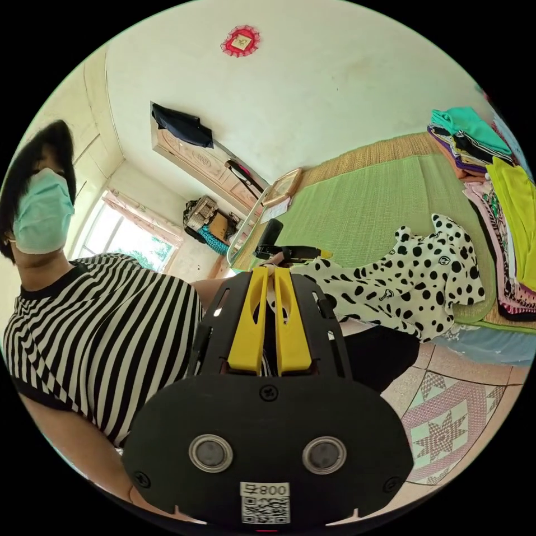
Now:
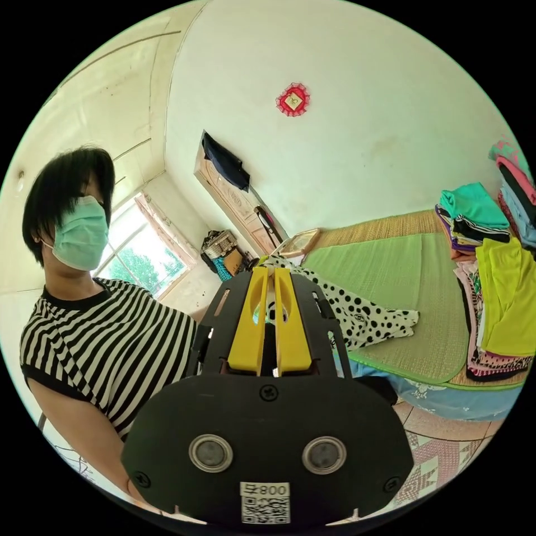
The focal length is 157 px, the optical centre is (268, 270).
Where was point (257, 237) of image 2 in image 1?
[237, 194]
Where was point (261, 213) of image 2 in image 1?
[234, 167]
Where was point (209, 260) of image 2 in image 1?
[194, 232]
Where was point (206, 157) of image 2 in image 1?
[160, 126]
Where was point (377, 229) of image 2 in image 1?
[365, 156]
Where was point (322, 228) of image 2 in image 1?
[303, 167]
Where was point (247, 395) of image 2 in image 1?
on the gripper
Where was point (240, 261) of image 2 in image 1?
[226, 225]
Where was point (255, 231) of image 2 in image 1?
[233, 188]
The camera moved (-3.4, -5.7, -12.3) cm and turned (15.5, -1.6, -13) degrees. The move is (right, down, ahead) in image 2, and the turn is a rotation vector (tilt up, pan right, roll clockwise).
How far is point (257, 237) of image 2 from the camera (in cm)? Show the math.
Same point in image 1: (237, 194)
Lens distortion: too large to triangulate
Estimated depth: about 299.9 cm
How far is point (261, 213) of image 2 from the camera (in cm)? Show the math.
Same point in image 1: (234, 167)
Lens distortion: too large to triangulate
Estimated depth: about 211.7 cm
